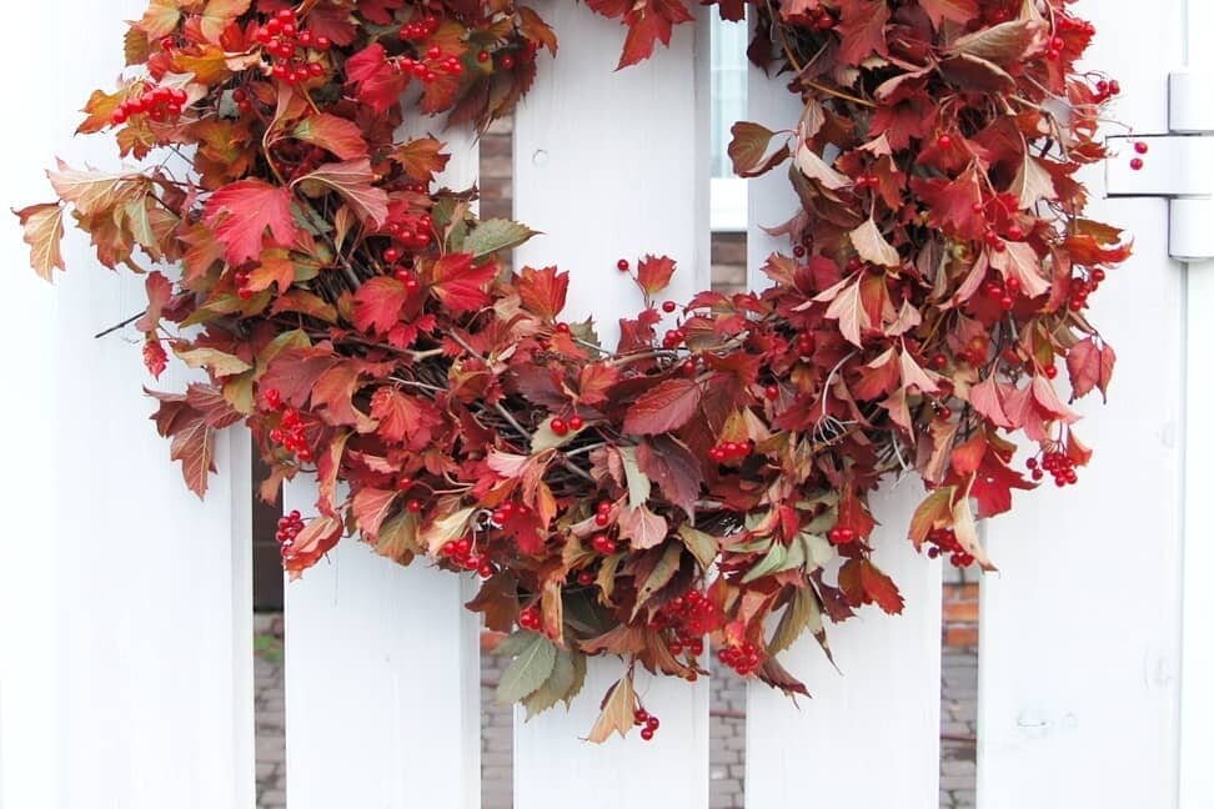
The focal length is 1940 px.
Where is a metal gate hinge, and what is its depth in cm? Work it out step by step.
Pixel: (1185, 166)
Edge pixels: (1183, 70), (1189, 260)
Size in pixels = sqrt((1189 - 1183)**2 + (260 - 70)**2) = 190 px
Actual size ~ 11.2 cm
Distance from the camera = focal length * actual size / size in pixels = 1940 * 11.2 / 190 = 114.4 cm
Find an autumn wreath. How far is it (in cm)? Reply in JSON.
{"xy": [434, 286], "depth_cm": 107.3}
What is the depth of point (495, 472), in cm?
104.8
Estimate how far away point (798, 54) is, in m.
1.101
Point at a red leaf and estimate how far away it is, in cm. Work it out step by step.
Pixel: (250, 219)
Edge pixels: (205, 220), (291, 217)
Size in pixels = sqrt((291 - 205)**2 + (220 - 217)**2) = 86 px
Actual size ~ 4.6 cm
Distance from the camera = focal length * actual size / size in pixels = 1940 * 4.6 / 86 = 103.8 cm
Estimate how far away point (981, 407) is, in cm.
104.3
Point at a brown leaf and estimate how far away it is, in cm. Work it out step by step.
Pixel: (663, 407)
Edge pixels: (623, 428), (701, 387)
Size in pixels = sqrt((701 - 623)**2 + (428 - 387)**2) = 88 px
Actual size ~ 4.7 cm
Distance from the camera = focal length * actual size / size in pixels = 1940 * 4.7 / 88 = 103.6 cm
